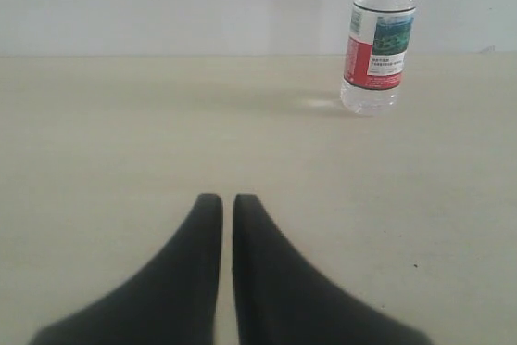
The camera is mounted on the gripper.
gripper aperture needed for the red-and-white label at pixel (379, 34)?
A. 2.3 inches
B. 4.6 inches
A
